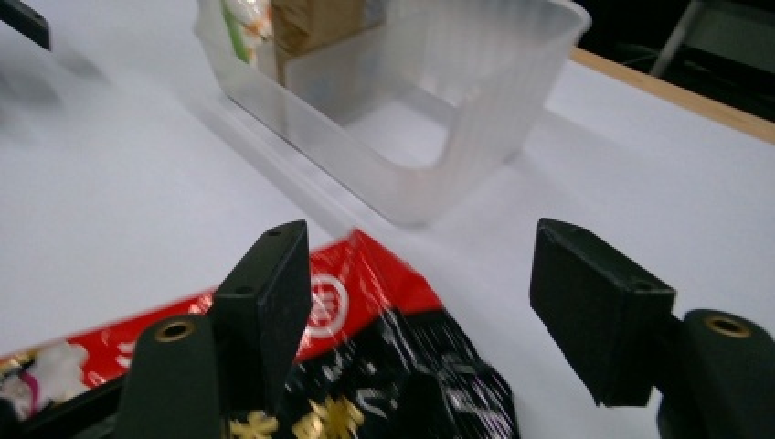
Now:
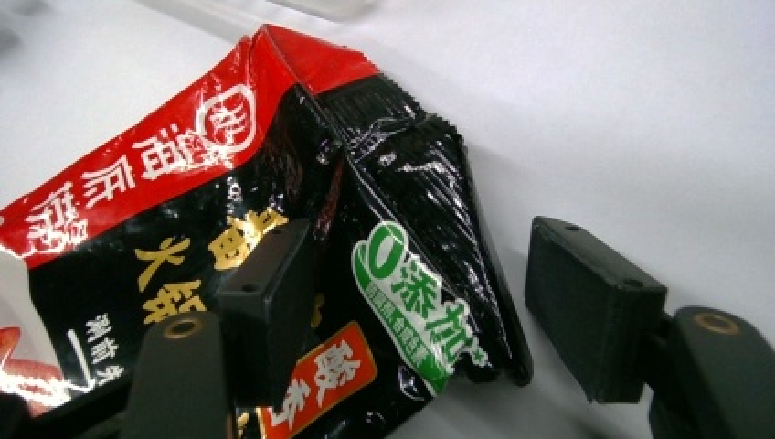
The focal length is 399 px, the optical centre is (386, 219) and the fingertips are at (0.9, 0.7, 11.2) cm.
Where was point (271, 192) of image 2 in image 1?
[350, 388]
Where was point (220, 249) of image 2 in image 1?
[303, 435]
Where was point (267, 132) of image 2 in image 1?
[356, 334]
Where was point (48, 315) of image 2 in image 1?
out of view
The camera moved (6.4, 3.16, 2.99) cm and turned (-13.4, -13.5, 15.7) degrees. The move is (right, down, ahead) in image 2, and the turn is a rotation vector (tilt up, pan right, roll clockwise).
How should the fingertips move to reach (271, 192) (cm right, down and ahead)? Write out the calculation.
Same point in image 1: (350, 388)
Lens distortion: small
Corrected for the turn = (350, 388) rotated by (13.4, 13.5, -15.7) degrees = (476, 280)
Disparity in x = 476 - 271 = 205 px
Pixels from centre = 476 - 386 = 90 px
Depth = (focal length * move right - pixels from centre * move ahead) / disparity = (399 * 6.4 - 90 * 2.99) / 205 = (2553.6 - 269.1) / 205 = 2284.5 / 205 = 11.1 cm
Right of the camera = (x - centre x) * depth / focal length = (271 - 386) * 11.1 / 399 = -3.2 cm
Down from the camera = (y - centre y) * depth / focal length = (192 - 219) * 11.1 / 399 = -0.8 cm
Offset = (right, down, depth) - fingertips = (-3.2, -0.8, 11.1) - (0.9, 0.7, 11.2) = (-4.1, -1.5, -0.1) cm
Between the fingers? maybe
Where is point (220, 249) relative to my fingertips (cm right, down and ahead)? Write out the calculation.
Same point in image 1: (303, 435)
Lens distortion: small
Corrected for the turn = (303, 435) rotated by (13.4, 13.5, -15.7) degrees = (444, 327)
Disparity in x = 444 - 220 = 224 px
Pixels from centre = 444 - 386 = 58 px
Depth = (focal length * move right - pixels from centre * move ahead) / disparity = (399 * 6.4 - 58 * 2.99) / 224 = (2553.6 - 173.42) / 224 = 2380.18 / 224 = 10.6 cm
Right of the camera = (x - centre x) * depth / focal length = (220 - 386) * 10.6 / 399 = -4.4 cm
Down from the camera = (y - centre y) * depth / focal length = (249 - 219) * 10.6 / 399 = 0.8 cm
Offset = (right, down, depth) - fingertips = (-4.4, 0.8, 10.6) - (0.9, 0.7, 11.2) = (-5.3, 0.1, -0.6) cm
Between the fingers? no
